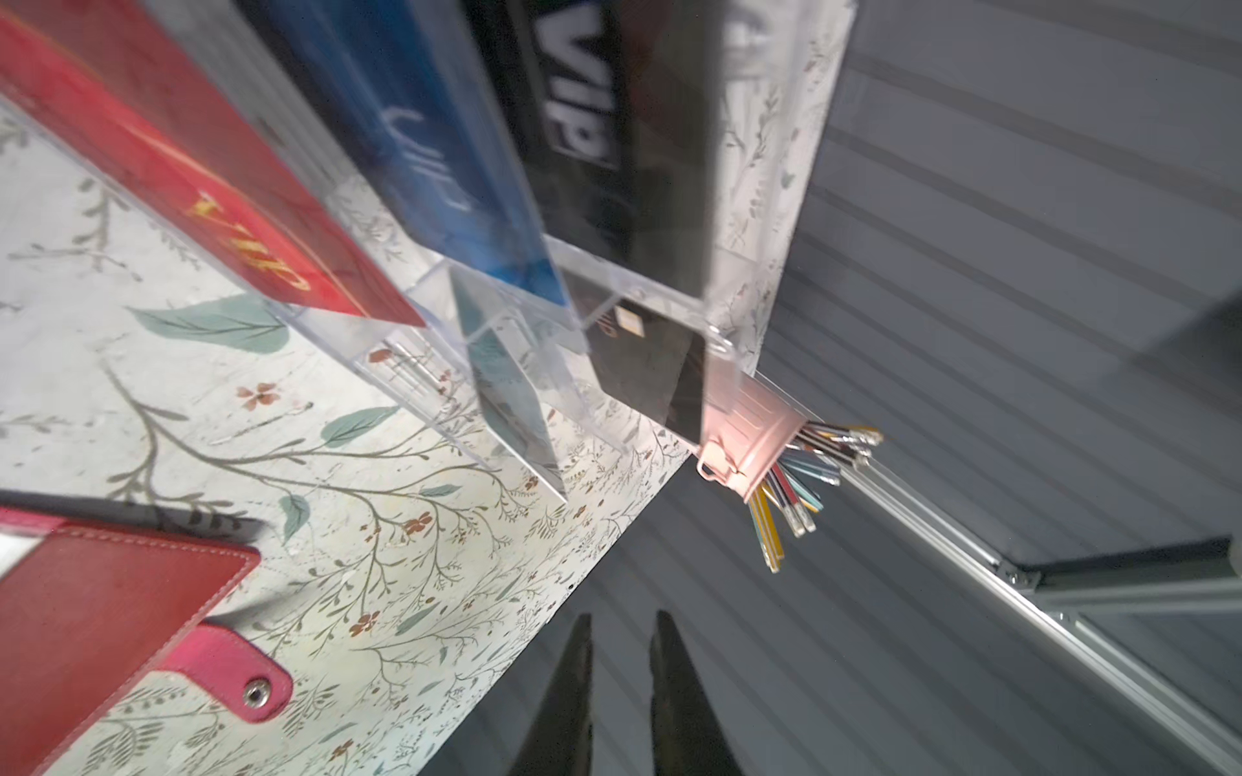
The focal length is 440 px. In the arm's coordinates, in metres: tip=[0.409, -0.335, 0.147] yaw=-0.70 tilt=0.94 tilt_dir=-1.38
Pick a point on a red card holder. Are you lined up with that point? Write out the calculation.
Red card holder: at (110, 593)
Where the gripper would land if lowered straight down: (327, 314)
Error right in the image ≈ -0.096 m
Error up in the image ≈ -0.039 m
Image right, in the arm's axes = (cos(yaw), sin(yaw)) = (cos(-0.70), sin(-0.70)) = (0.765, -0.644)
Image up, in the arm's axes = (-sin(yaw), cos(yaw)) = (0.644, 0.765)
Move = error right × image right + error up × image up = -0.096 × (0.765, -0.644) + (-0.039) × (0.644, 0.765) = (-0.099, 0.032) m
Goal = tip + move = (0.409, -0.335) + (-0.099, 0.032) = (0.310, -0.303) m
Length of the move = √((-0.099)² + 0.032²) = 0.104 m
Lined up (within 0.02 m)? 0.104 ≥ 0.02, so no
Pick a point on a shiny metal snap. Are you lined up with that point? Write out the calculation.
Shiny metal snap: at (256, 693)
Where the gripper would land if lowered straight down: (327, 314)
Error right in the image ≈ -0.109 m
Error up in the image ≈ -0.109 m
Image right, in the arm's axes = (cos(yaw), sin(yaw)) = (cos(-0.70), sin(-0.70)) = (0.765, -0.644)
Image up, in the arm's axes = (-sin(yaw), cos(yaw)) = (0.644, 0.765)
Move = error right × image right + error up × image up = -0.109 × (0.765, -0.644) + (-0.109) × (0.644, 0.765) = (-0.154, -0.013) m
Goal = tip + move = (0.409, -0.335) + (-0.154, -0.013) = (0.255, -0.348) m
Length of the move = √((-0.154)² + (-0.013)²) = 0.155 m
Lined up (within 0.02 m)? 0.155 ≥ 0.02, so no
